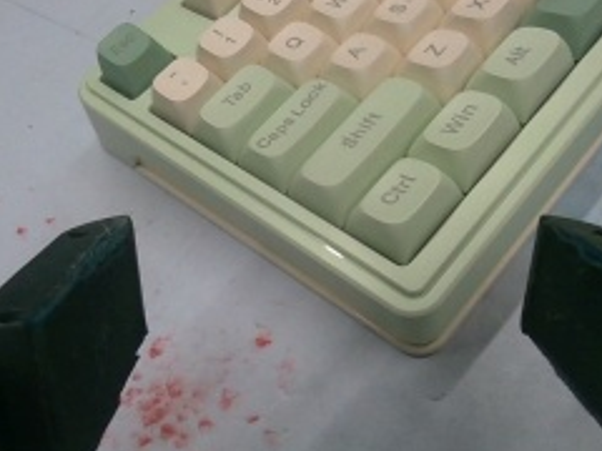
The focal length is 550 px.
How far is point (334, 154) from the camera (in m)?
0.131
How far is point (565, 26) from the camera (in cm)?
13.3
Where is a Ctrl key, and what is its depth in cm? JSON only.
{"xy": [410, 201], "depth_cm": 12.0}
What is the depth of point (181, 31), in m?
0.176
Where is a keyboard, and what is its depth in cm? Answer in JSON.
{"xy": [369, 119], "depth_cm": 13.3}
